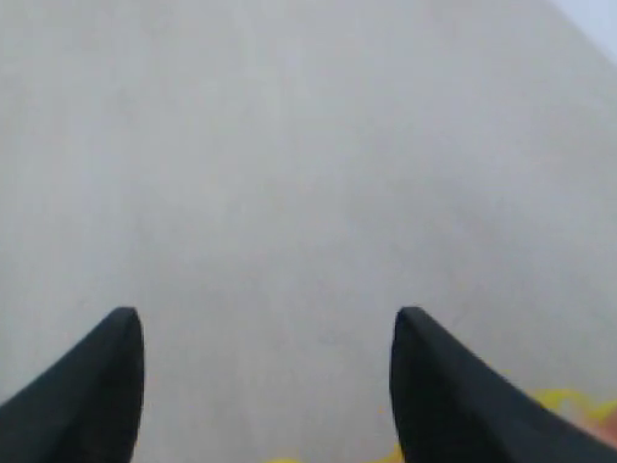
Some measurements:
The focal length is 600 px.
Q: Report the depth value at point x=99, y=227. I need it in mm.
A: It's about 275 mm away.
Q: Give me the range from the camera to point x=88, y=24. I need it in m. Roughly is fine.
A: Its depth is about 0.37 m.
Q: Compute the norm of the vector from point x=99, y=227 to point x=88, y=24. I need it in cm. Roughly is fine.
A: The distance is about 16 cm.
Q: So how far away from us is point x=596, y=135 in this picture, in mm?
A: Looks like 363 mm.
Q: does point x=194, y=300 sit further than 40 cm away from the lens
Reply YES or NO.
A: NO
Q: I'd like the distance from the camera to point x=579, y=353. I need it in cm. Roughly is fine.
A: The camera is 27 cm from point x=579, y=353.
